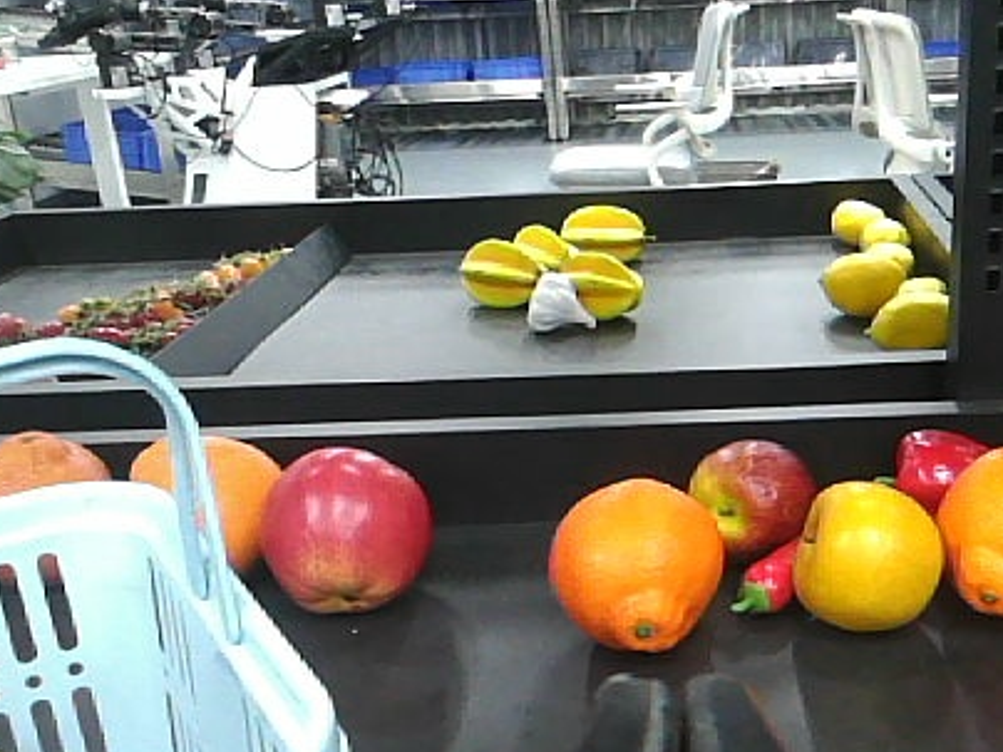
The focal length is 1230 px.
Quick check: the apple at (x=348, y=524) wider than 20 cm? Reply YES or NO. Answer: NO
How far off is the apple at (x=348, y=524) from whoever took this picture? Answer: 69.8 cm
